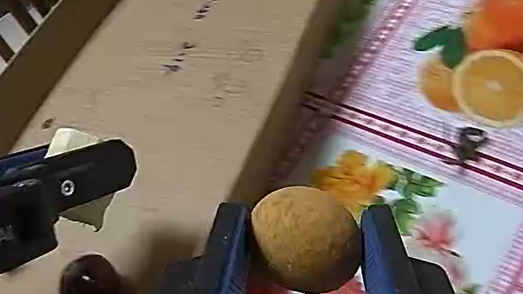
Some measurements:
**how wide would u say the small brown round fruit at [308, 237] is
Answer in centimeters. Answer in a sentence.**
To fit around the small brown round fruit at [308, 237], the fingers should spread 2 centimetres.

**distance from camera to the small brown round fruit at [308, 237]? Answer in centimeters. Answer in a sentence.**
In this image, the depth of the small brown round fruit at [308, 237] is roughly 11 centimetres.

